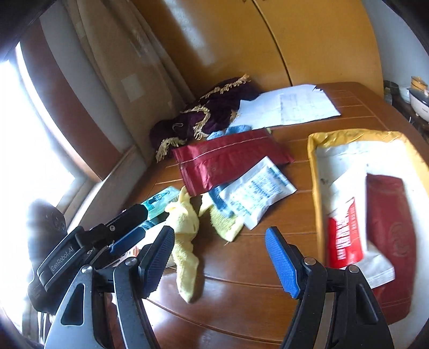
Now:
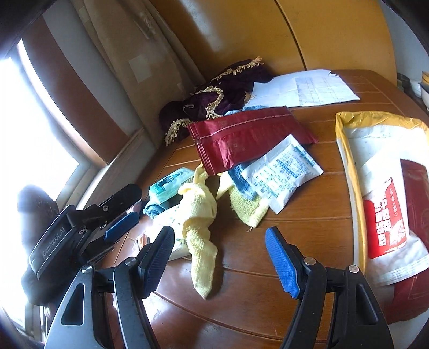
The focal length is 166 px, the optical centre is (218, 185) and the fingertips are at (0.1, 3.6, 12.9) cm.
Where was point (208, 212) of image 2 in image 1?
[191, 228]
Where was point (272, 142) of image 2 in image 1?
[248, 165]
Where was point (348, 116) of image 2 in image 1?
[321, 137]
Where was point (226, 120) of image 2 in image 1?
[207, 145]
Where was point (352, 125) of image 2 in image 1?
[326, 144]
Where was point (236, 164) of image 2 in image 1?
[215, 186]
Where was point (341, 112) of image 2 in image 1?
[314, 133]
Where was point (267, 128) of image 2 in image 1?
[244, 151]
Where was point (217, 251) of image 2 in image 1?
[198, 262]
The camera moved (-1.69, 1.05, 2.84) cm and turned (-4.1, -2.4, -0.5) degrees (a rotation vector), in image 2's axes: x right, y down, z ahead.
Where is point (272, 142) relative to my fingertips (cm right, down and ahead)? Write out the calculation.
Match in image 1: (248, 165)
Lens distortion: too large to triangulate
Depth by eye ≈ 20.3 cm
Right of the camera ≈ 7.0 cm
Down from the camera ≈ -5.5 cm
Offset = (right, down, depth) - fingertips = (7.0, -5.5, 20.3) - (0.1, 3.6, 12.9) = (6.9, -9.1, 7.4) cm
Between the fingers? no
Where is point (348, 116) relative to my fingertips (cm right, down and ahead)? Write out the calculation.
Match in image 1: (321, 137)
Lens distortion: too large to triangulate
Depth by eye ≈ 15.2 cm
Right of the camera ≈ 16.9 cm
Down from the camera ≈ -8.9 cm
Offset = (right, down, depth) - fingertips = (16.9, -8.9, 15.2) - (0.1, 3.6, 12.9) = (16.8, -12.5, 2.3) cm
Between the fingers? no
